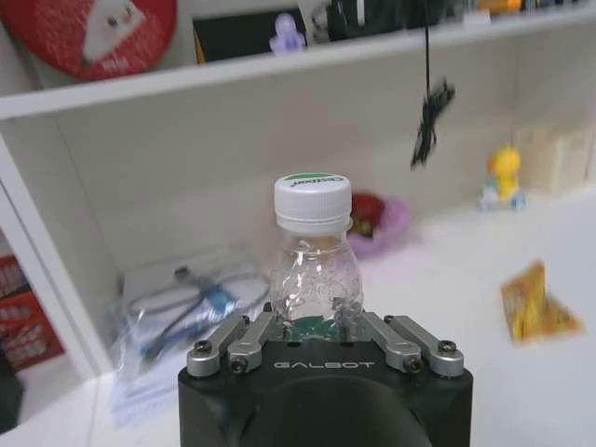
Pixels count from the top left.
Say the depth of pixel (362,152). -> 768 millimetres.
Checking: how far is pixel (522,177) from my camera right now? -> 820 millimetres.
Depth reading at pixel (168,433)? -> 386 millimetres.
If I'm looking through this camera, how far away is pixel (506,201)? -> 743 millimetres.
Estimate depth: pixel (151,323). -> 491 millimetres.
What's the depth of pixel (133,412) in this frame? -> 415 millimetres.
